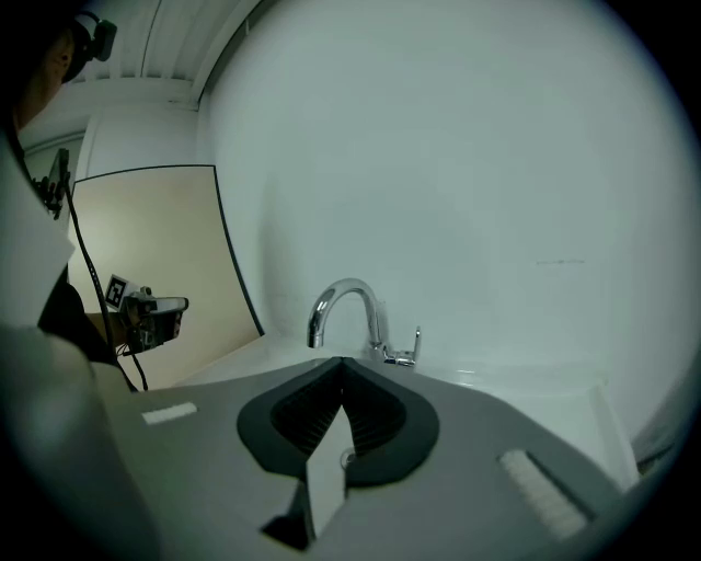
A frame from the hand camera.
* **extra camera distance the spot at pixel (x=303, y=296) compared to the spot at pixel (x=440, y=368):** 21.9 cm
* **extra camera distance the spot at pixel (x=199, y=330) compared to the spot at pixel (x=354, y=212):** 26.5 cm
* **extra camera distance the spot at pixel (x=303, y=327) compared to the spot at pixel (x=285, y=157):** 16.3 cm
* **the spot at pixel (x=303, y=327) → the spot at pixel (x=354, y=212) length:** 45.2 cm
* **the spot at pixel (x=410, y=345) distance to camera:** 36.4 cm
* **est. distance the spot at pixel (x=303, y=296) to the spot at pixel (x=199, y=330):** 60.4 cm
